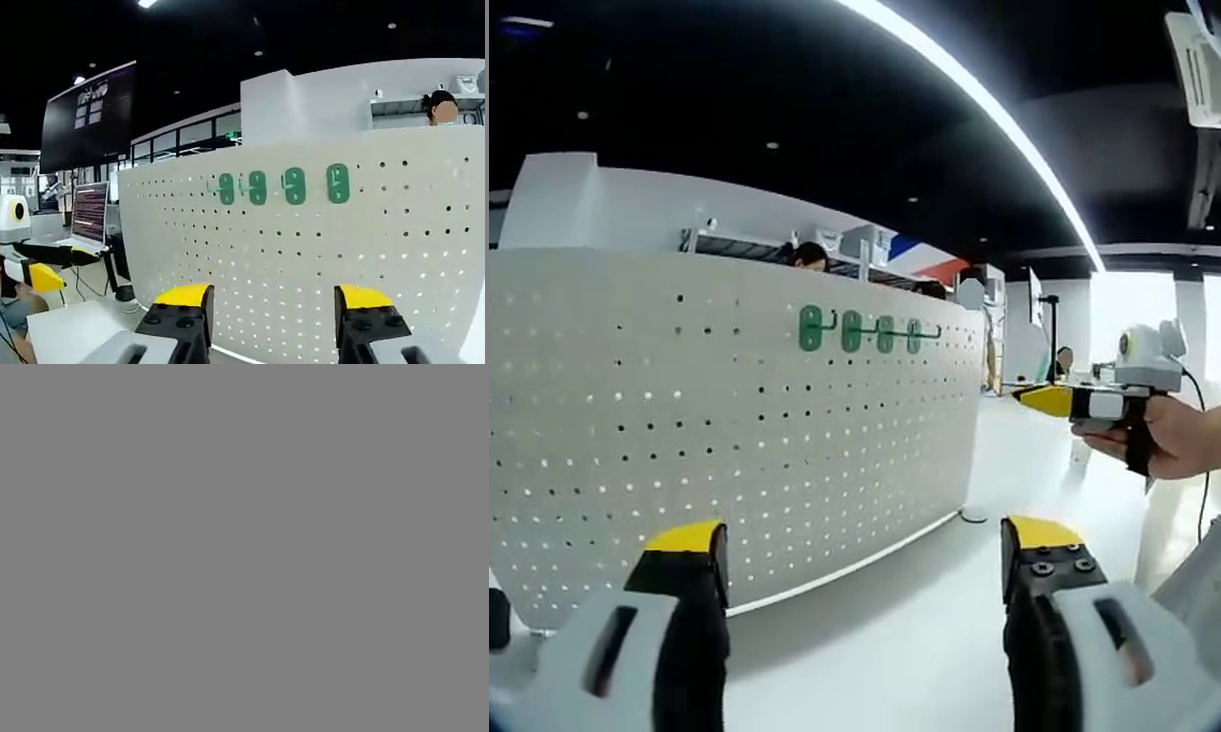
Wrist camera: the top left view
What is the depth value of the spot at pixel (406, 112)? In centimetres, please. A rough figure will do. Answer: 195 centimetres.
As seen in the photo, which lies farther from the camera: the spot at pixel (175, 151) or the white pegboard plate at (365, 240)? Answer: The spot at pixel (175, 151).
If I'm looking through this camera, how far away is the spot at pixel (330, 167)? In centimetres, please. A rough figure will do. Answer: 24 centimetres.
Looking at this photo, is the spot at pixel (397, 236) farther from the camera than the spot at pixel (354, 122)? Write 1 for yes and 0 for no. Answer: 0
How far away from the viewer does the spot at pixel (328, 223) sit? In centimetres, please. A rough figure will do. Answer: 24 centimetres.
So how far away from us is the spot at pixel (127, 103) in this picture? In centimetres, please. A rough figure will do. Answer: 65 centimetres.
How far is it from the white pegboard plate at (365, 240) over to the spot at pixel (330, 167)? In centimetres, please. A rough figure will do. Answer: 9 centimetres.
